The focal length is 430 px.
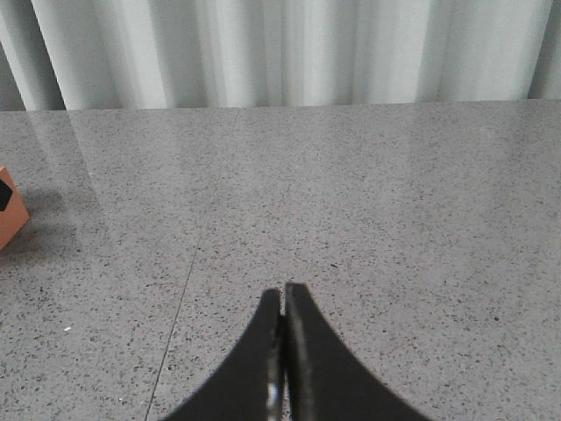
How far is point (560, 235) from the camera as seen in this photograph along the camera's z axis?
396 mm

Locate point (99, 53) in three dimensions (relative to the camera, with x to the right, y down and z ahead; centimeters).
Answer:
(-27.3, -22.6, 66.7)

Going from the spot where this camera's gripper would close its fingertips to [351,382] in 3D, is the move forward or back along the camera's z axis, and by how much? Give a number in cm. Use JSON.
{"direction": "back", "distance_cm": 4.6}

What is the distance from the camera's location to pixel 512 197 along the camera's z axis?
447mm

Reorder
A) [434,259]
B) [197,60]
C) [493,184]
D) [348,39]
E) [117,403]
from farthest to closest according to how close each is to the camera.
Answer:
[197,60] > [348,39] > [493,184] > [434,259] > [117,403]

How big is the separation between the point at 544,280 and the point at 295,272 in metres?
0.200

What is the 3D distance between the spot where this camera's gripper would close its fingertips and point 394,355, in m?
0.210

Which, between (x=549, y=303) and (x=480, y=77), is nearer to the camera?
(x=549, y=303)

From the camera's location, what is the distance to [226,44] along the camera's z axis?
63.0 centimetres

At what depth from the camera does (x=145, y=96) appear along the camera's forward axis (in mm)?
683

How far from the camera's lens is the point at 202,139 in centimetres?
58.7

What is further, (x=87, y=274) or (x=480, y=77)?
(x=480, y=77)

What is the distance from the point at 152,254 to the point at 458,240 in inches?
10.92

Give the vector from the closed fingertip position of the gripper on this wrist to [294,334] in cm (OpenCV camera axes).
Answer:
(0.1, -0.5, -2.8)

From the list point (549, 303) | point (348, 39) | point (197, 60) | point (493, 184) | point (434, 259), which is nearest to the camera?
point (549, 303)

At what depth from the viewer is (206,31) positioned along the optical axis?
0.642m

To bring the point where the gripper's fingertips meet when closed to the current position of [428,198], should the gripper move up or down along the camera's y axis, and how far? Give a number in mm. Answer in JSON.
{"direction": "up", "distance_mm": 34}

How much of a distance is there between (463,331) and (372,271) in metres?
0.083

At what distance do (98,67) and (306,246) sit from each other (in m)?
0.483

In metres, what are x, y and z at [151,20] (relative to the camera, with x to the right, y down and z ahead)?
(-0.175, -0.248, 0.600)

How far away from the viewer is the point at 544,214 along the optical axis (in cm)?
42.3

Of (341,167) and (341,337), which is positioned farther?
(341,167)

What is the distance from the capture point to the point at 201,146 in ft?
1.877

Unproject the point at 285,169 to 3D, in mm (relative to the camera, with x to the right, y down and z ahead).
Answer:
(9, -36, 511)

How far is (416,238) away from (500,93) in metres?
0.387

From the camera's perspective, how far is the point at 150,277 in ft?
1.209

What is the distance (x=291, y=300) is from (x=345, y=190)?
0.374 metres
